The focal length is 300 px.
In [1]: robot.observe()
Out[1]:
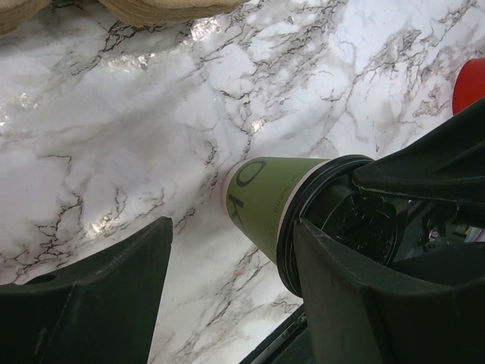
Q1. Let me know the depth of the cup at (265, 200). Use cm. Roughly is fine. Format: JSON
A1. {"result_cm": 18}

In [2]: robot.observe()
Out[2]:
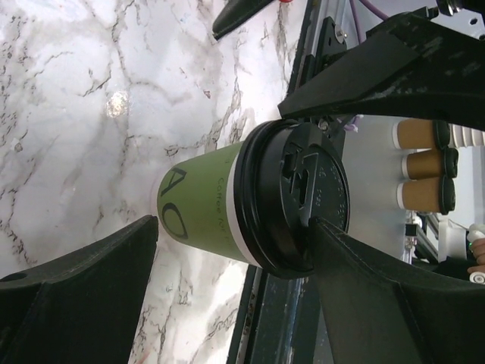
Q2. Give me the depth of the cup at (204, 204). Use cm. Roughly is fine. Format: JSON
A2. {"result_cm": 16}

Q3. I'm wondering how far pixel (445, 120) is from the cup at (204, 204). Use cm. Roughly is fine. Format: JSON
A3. {"result_cm": 12}

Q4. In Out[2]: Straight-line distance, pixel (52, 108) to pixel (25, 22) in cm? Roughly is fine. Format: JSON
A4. {"result_cm": 5}

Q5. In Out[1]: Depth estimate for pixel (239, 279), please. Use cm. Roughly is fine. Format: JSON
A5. {"result_cm": 28}

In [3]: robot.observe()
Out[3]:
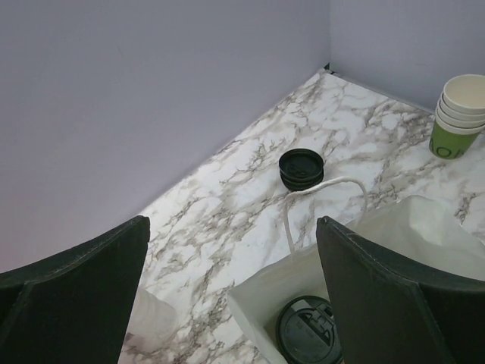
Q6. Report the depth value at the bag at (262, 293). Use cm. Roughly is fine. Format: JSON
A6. {"result_cm": 32}

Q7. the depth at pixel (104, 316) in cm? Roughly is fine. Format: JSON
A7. {"result_cm": 10}

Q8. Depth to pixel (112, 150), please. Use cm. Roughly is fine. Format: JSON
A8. {"result_cm": 58}

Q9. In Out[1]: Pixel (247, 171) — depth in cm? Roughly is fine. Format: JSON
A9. {"result_cm": 22}

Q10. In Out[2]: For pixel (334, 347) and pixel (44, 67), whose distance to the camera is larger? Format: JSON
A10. {"result": "pixel (44, 67)"}

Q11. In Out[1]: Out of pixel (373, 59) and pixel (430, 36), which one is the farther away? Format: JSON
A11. {"result": "pixel (430, 36)"}

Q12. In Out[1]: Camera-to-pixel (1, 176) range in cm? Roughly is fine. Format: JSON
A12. {"result_cm": 17}

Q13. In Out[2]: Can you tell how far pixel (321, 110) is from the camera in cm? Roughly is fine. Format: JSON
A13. {"result_cm": 14}

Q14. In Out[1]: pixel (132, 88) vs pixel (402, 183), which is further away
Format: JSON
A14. {"result": "pixel (132, 88)"}

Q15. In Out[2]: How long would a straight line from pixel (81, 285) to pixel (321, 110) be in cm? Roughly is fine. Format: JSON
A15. {"result_cm": 12}

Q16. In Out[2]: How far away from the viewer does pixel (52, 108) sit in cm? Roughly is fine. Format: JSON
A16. {"result_cm": 18}

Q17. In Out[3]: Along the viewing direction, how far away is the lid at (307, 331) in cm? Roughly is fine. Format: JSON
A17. {"result_cm": 36}

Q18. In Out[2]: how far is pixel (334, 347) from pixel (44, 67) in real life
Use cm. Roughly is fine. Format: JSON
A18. {"result_cm": 21}

